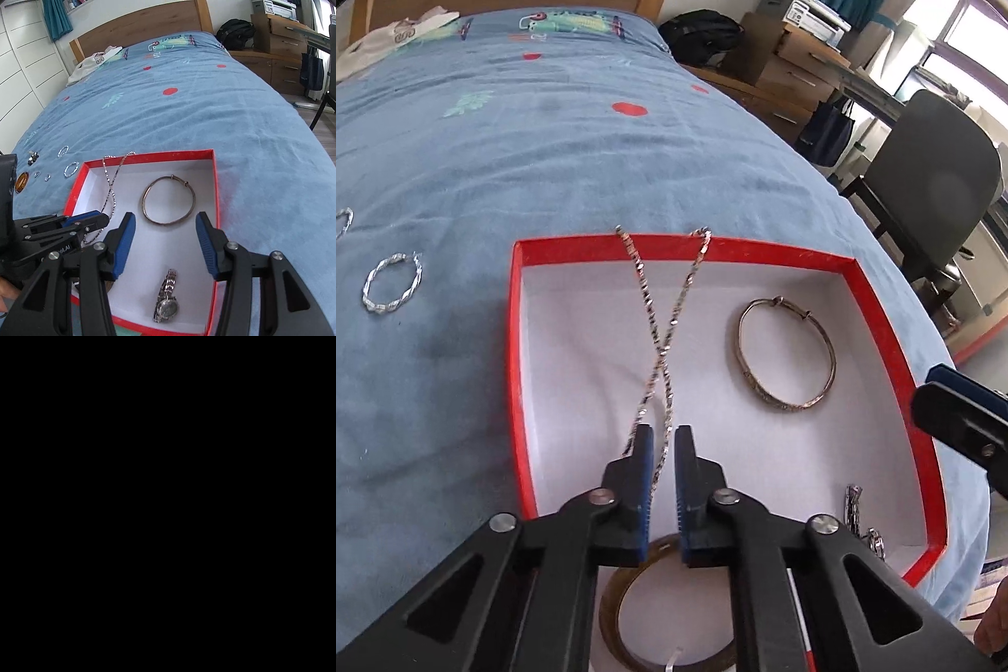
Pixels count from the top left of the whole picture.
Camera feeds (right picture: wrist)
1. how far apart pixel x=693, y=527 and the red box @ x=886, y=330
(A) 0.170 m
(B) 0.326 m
A
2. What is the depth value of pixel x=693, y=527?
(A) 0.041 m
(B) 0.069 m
B
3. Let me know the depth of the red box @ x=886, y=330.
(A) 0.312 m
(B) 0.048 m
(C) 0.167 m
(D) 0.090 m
C
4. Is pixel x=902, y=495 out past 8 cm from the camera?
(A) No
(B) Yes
B
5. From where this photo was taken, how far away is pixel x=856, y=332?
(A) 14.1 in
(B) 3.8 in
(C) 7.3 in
C
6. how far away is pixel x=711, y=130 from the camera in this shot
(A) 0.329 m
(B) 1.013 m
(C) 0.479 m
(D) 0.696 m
A
